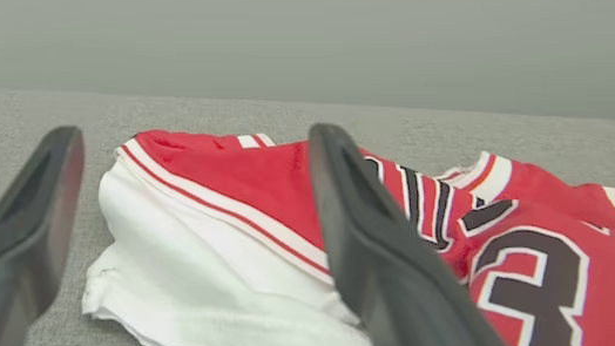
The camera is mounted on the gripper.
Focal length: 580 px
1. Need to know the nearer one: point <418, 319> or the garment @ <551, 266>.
point <418, 319>
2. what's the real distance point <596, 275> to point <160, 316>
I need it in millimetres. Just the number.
157
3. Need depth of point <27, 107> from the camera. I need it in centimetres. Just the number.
37.5
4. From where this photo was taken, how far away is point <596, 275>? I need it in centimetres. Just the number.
21.8
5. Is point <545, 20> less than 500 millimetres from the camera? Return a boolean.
false
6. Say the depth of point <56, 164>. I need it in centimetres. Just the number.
8.6
